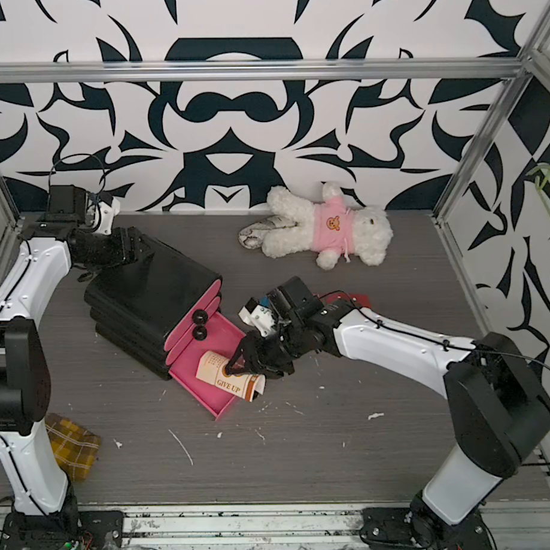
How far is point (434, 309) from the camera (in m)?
1.04
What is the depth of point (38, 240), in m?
0.65
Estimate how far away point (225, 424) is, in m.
0.87
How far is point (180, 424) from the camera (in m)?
0.88
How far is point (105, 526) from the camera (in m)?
0.76
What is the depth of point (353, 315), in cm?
64.8
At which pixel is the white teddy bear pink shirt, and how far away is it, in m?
(330, 228), 1.088 m
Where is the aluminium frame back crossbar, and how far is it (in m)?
(52, 69), 0.945 m
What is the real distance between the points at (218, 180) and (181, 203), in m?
0.13
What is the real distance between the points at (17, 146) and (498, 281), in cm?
117.8
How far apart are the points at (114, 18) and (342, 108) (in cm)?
53.2
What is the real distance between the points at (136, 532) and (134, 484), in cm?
7.6
